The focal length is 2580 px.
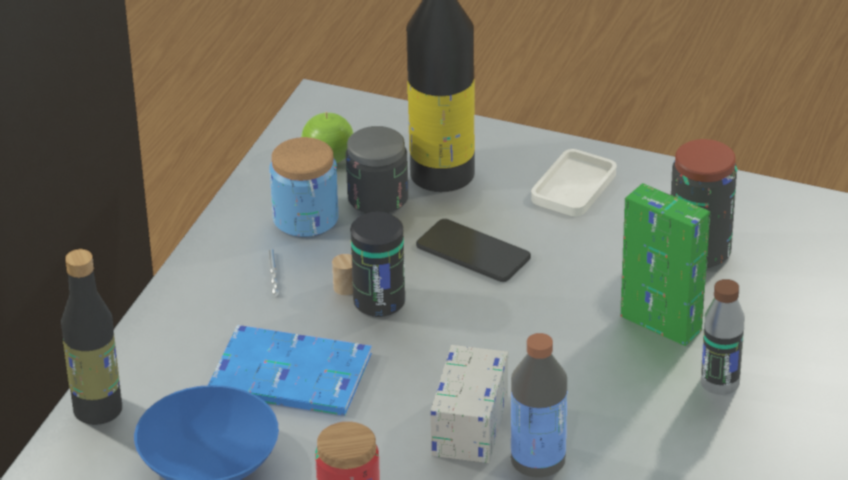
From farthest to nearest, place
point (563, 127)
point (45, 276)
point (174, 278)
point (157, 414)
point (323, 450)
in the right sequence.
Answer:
point (563, 127)
point (45, 276)
point (174, 278)
point (157, 414)
point (323, 450)

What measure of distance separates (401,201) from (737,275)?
45.5 cm

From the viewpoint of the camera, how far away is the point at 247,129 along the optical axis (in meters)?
4.68

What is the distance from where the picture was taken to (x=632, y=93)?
4755 mm

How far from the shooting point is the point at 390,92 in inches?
187.84

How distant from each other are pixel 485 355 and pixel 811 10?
2094 mm

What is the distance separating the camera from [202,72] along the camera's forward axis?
483.4 cm

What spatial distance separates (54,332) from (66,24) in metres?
0.47

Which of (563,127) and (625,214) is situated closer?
(625,214)

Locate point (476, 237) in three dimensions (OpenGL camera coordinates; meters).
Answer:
(0.068, 0.003, -3.354)

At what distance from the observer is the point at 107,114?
374.6 cm

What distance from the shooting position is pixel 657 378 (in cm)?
314.0

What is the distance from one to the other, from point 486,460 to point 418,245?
0.42 meters

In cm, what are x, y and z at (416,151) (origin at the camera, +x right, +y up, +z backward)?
(-1.0, 11.7, -342.6)

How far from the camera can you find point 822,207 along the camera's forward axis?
340.6 cm

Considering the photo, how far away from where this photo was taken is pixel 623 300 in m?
3.21

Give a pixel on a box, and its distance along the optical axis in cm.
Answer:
(664, 263), 313.4 cm

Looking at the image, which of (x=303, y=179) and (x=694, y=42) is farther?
(x=694, y=42)
